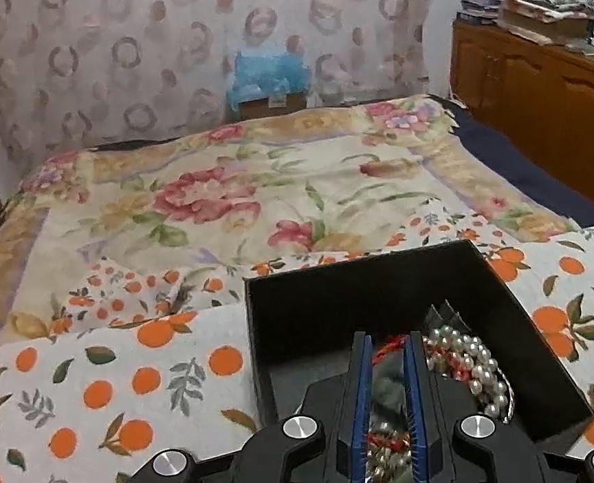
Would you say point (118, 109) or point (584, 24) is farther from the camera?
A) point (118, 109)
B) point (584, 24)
A) point (118, 109)
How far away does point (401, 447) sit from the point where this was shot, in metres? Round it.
0.2m
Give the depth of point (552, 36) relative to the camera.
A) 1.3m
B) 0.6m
A) 1.3m
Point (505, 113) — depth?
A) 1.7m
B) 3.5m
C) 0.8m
A) 1.7m
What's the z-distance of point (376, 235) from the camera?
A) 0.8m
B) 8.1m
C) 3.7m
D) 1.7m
A) 0.8m
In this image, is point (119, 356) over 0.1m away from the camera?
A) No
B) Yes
B) Yes
